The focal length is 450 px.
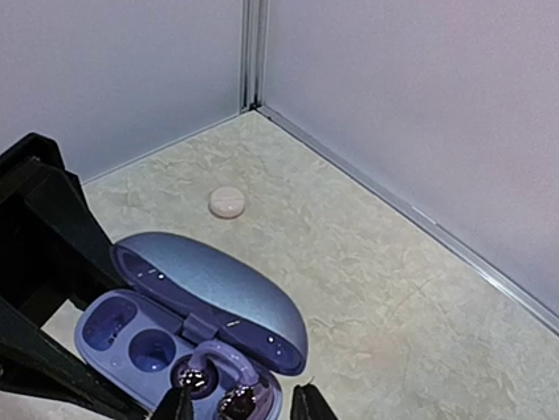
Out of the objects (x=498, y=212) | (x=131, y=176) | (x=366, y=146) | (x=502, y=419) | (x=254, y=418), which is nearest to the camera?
(x=254, y=418)

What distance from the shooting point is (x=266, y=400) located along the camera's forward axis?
11.3cm

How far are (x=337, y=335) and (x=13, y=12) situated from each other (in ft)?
1.783

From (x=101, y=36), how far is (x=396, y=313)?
20.81 inches

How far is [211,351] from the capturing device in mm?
118

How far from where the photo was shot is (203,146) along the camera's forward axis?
708mm

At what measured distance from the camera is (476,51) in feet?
1.565

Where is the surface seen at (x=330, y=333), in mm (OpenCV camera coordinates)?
(58, 138, 496)

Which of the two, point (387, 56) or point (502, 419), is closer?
point (502, 419)

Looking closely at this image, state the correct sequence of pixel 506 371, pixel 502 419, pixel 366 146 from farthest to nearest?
pixel 366 146
pixel 506 371
pixel 502 419

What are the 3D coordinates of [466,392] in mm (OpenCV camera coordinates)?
(211, 205, 451)

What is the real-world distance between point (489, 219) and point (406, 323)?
0.618ft

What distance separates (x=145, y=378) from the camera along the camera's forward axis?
0.372 ft

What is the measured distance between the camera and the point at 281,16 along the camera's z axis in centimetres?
68.8

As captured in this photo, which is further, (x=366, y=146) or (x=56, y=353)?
(x=366, y=146)

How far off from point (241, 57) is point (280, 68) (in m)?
0.077

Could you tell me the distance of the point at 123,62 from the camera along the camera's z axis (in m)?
0.610

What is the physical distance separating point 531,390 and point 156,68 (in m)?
0.685

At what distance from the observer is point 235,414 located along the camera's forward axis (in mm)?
109

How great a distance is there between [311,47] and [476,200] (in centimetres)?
33.8

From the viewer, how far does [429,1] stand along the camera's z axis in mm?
490

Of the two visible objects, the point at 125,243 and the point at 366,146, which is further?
the point at 366,146

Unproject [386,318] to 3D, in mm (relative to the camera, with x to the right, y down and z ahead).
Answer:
(126, 128, 515)
